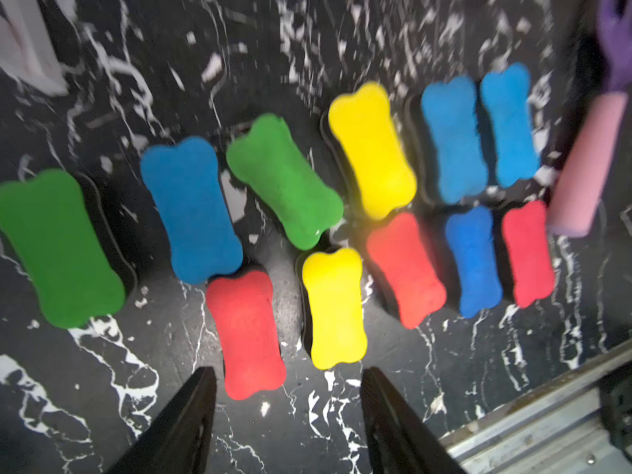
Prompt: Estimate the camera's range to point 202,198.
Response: 13.6 centimetres.

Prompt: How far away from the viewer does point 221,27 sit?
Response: 14.3 centimetres.

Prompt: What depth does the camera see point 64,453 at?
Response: 14.7 centimetres.

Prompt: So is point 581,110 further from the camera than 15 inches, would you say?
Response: Nope.

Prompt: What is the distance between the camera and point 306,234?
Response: 15.5 centimetres.

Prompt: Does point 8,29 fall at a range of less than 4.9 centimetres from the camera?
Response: Nope.

